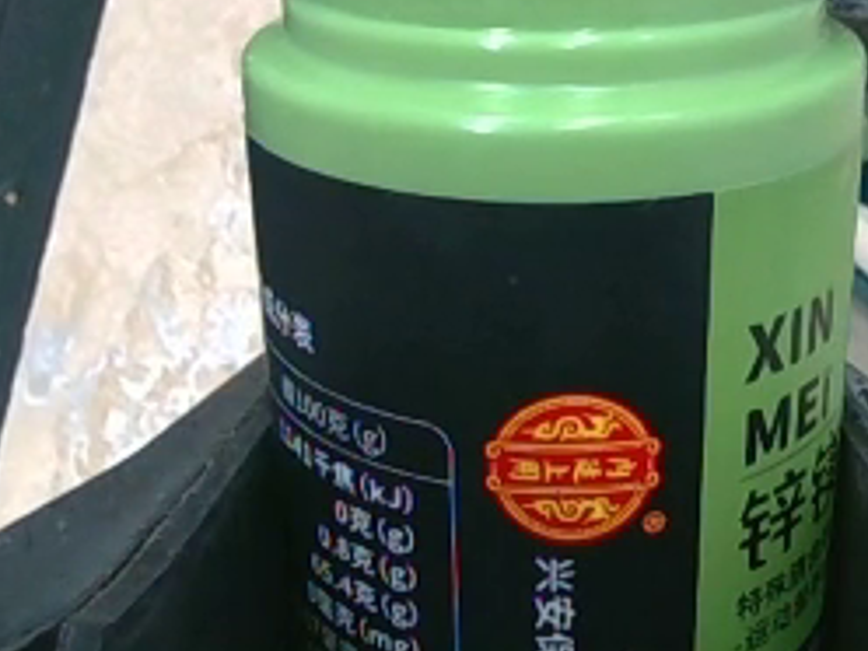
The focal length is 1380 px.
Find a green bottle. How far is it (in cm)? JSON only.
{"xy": [558, 89], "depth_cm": 9.0}
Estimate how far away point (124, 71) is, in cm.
35.0
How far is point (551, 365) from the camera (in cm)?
9.4
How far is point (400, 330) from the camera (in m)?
0.10
